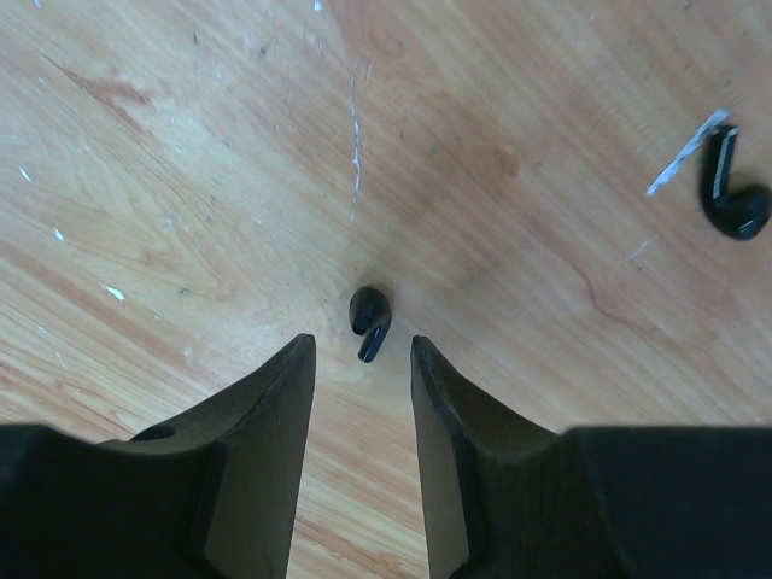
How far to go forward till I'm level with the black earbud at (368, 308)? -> 1.2cm
